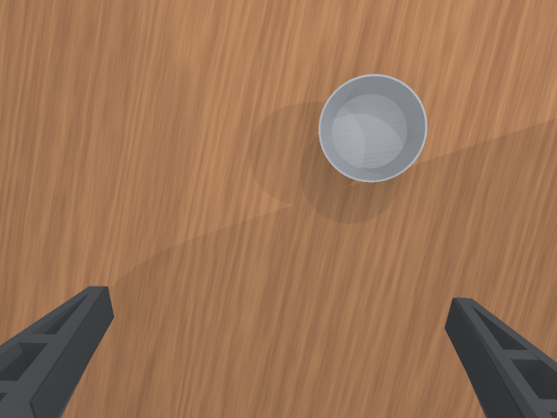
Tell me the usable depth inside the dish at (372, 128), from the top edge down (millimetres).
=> 15 mm.
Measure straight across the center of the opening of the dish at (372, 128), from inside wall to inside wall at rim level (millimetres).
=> 58 mm.
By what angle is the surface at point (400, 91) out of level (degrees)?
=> 66°.
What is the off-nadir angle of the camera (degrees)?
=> 8°.
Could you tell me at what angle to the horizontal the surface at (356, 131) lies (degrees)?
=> 0°.
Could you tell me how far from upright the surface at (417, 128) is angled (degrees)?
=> 25°.
